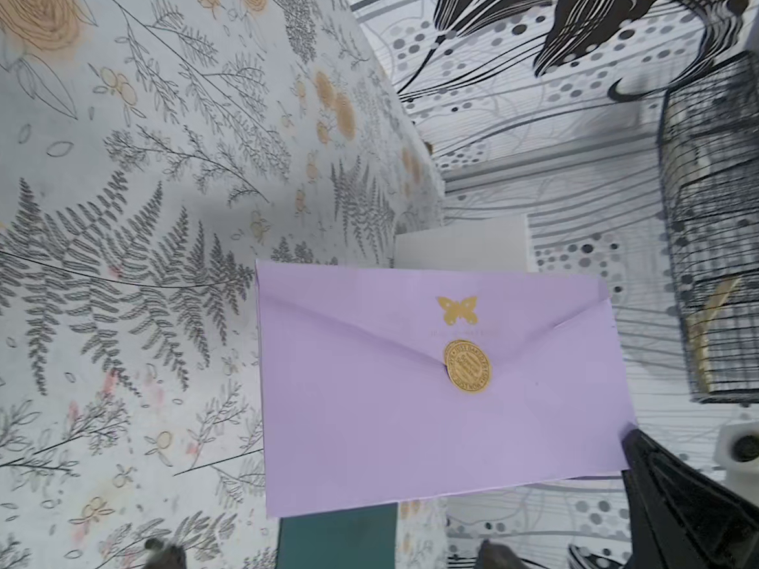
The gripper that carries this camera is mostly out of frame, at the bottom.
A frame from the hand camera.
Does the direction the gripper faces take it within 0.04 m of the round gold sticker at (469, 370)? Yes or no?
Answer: No.
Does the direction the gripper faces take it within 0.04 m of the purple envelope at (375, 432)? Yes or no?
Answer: No.
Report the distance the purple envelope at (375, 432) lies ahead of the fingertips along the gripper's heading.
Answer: Something like 10.0 cm.
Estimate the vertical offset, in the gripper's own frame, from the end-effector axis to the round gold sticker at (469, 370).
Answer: It's 4.1 cm down in the gripper's frame.
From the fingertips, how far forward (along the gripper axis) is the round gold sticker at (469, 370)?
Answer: Something like 13.5 cm.
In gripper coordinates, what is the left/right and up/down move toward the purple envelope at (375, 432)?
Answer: It's 2.4 cm right and 5.1 cm down.
